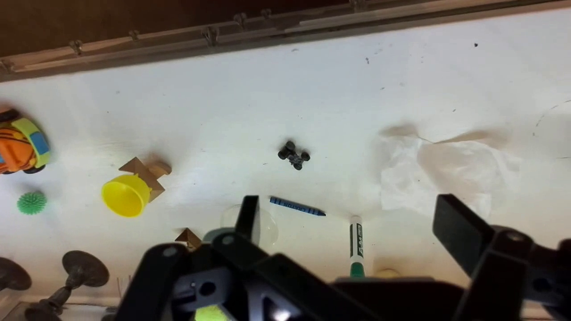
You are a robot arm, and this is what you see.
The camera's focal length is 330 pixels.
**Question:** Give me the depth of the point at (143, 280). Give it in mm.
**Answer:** 93 millimeters

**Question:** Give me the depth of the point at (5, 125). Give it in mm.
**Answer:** 464 millimeters

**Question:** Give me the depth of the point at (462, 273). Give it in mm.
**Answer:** 509 millimeters

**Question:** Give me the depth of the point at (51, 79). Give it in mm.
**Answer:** 450 millimeters

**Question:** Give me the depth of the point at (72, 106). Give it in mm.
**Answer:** 467 millimeters

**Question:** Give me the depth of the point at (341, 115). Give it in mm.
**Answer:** 411 millimeters

